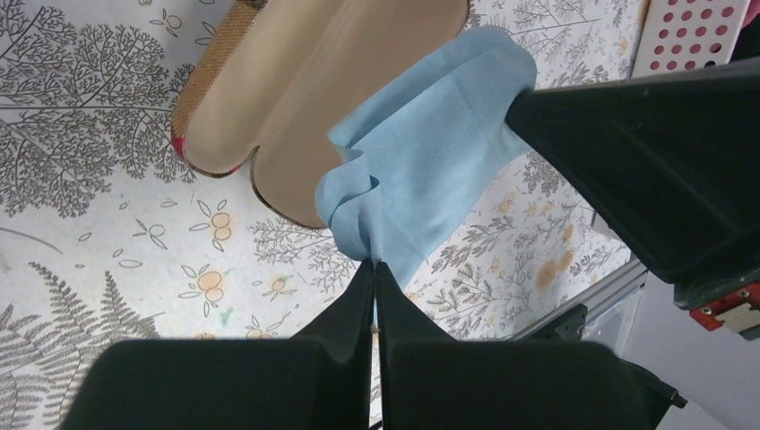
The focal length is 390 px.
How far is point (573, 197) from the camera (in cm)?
43.3
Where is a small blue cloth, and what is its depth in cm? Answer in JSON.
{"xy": [426, 142], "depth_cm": 14.3}
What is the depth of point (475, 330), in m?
0.400
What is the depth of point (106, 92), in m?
0.167
